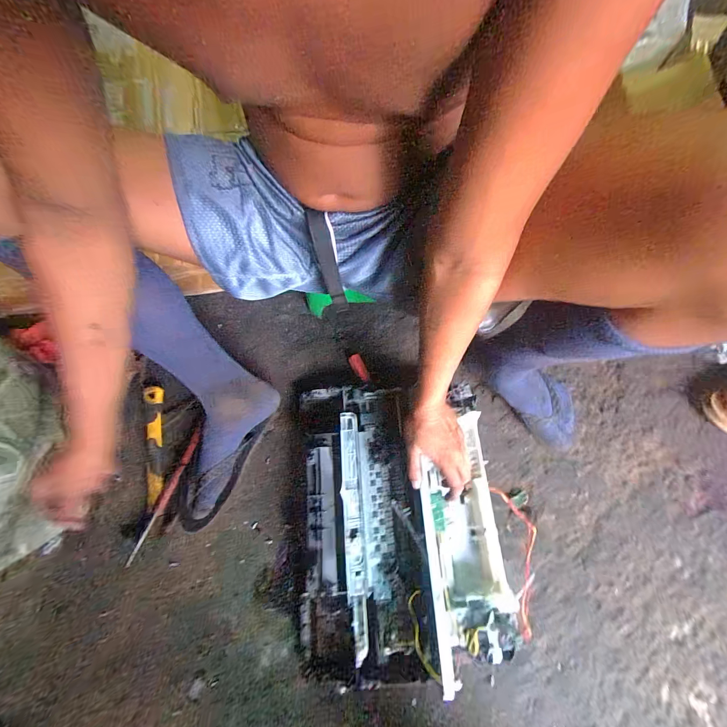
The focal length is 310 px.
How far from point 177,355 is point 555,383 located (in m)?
0.660

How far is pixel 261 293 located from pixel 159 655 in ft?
1.983

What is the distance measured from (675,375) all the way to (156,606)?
1.038 m

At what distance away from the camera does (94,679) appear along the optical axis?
0.505m

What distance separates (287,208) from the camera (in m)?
0.406

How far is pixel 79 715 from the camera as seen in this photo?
0.491 metres

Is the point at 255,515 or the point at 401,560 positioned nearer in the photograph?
the point at 401,560

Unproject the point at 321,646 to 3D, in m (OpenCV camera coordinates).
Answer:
(-0.064, 0.436, 0.485)

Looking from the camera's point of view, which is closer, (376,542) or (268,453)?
(376,542)

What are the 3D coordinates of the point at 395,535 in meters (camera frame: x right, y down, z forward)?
(0.051, 0.277, 0.506)

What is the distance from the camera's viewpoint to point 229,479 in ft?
1.797

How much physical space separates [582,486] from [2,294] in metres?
1.195

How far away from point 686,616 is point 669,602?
2.5 centimetres

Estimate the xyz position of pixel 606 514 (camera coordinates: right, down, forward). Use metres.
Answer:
(0.428, 0.266, 0.553)

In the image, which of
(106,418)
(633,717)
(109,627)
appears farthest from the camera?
(109,627)

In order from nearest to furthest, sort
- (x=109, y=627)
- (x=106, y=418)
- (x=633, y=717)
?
1. (x=106, y=418)
2. (x=633, y=717)
3. (x=109, y=627)

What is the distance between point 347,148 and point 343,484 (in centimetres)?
46.0

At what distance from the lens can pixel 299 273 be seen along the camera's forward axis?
0.493 meters

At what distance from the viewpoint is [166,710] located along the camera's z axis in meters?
0.479

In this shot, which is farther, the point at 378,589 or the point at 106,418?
the point at 378,589

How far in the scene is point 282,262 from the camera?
471 millimetres

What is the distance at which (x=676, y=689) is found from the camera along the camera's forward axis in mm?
466

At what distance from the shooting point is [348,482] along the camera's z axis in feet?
1.705
